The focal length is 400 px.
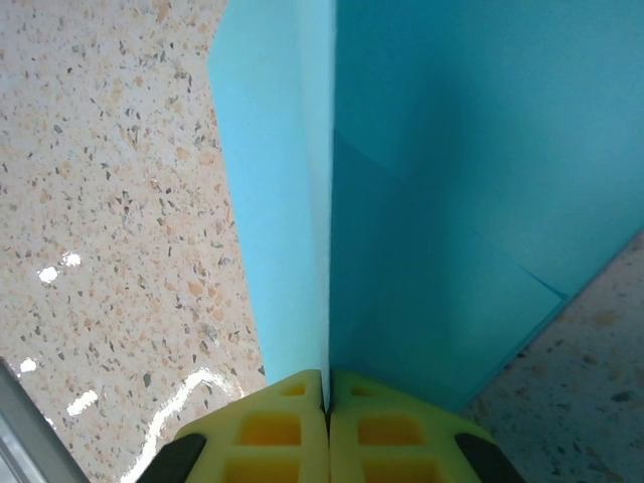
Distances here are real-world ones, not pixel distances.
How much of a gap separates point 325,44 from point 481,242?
0.053 meters

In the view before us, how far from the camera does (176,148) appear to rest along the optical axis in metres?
0.109

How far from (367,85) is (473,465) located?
0.071 m

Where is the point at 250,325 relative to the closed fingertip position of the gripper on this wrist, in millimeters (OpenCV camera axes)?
(-21, -13, 13)

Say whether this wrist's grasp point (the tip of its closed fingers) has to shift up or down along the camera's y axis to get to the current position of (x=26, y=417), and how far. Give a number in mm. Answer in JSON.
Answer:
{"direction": "down", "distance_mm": 41}

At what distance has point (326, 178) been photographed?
89mm

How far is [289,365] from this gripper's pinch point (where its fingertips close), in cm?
1.4

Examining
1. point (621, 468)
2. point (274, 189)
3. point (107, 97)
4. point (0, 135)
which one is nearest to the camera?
point (621, 468)

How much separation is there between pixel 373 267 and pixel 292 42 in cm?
5.4

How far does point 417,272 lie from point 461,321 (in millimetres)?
13

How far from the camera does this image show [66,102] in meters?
0.129

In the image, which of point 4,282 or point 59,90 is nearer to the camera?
point 59,90

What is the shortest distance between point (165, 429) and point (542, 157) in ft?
0.432

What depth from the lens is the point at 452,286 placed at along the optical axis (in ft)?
0.260

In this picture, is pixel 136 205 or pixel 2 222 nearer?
pixel 136 205

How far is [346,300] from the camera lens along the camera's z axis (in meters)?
0.090

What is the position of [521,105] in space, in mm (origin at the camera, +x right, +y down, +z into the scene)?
(35, -25, 69)

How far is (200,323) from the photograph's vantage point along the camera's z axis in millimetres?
114

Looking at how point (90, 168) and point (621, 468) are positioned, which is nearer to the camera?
point (621, 468)

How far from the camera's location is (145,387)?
13.0 cm

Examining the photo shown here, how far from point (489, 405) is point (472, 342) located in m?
0.013

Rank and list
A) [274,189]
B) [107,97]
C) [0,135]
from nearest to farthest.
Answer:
[274,189]
[107,97]
[0,135]

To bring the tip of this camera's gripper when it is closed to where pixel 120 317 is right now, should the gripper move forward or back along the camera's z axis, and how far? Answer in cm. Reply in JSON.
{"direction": "forward", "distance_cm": 3.8}

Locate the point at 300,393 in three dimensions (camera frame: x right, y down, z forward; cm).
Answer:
(-0.5, 3.0, 7.9)

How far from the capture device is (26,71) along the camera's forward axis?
0.137 meters

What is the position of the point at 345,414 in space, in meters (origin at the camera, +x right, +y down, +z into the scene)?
(0.004, 0.030, 0.070)

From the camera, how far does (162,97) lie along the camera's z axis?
0.109m
